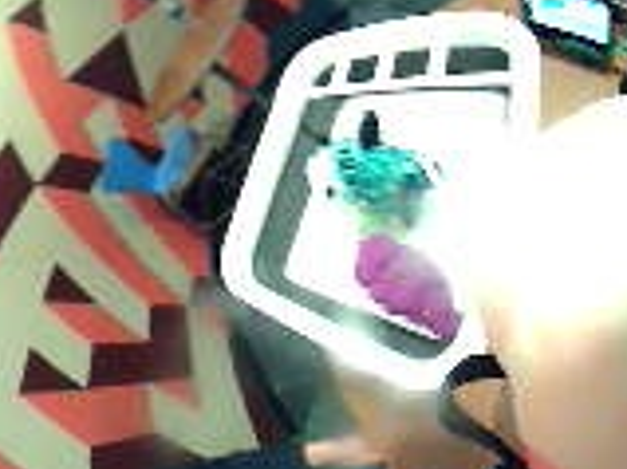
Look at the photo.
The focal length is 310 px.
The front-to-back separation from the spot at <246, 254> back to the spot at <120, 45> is one hundred twenty-four centimetres.
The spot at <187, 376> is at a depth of one hundred thirty-one centimetres.
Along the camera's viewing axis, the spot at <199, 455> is ninety-eight centimetres out.
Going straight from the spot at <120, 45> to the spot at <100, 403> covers two hundred sixteen centimetres.
